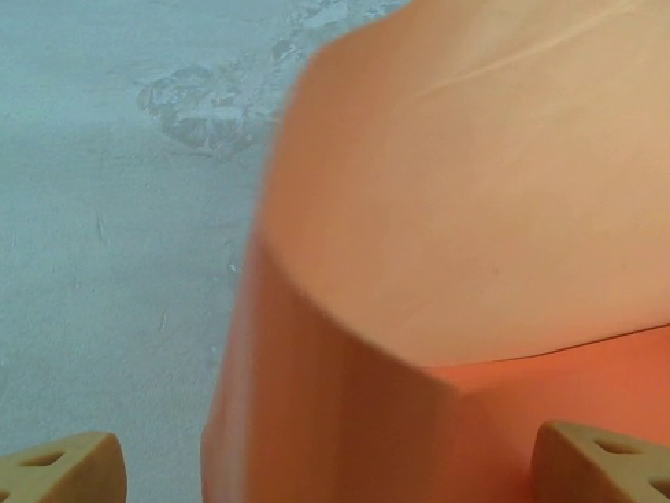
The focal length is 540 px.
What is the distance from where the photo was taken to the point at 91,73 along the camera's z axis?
337mm

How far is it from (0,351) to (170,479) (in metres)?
0.096

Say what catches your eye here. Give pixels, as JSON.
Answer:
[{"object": "paper", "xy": [503, 274]}]

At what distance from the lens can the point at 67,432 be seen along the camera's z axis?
217 mm

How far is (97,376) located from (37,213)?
99mm

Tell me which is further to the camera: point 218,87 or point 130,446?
point 218,87

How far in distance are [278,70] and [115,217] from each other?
0.161 metres

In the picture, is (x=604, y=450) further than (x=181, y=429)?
No

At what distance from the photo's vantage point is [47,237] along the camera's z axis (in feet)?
0.874

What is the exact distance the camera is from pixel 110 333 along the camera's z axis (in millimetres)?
245

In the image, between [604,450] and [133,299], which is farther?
[133,299]

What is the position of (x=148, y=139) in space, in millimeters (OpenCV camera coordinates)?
(-111, -67, 315)

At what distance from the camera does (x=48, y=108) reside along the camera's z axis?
0.314 metres

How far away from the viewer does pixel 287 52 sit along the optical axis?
15.12 inches

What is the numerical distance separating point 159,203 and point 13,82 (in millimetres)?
131

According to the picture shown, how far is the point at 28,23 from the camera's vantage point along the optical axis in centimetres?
35.3

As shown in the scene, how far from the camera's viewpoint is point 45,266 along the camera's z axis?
25.8cm

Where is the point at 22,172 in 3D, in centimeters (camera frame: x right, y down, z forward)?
(-17.1, -4.3, 28.6)
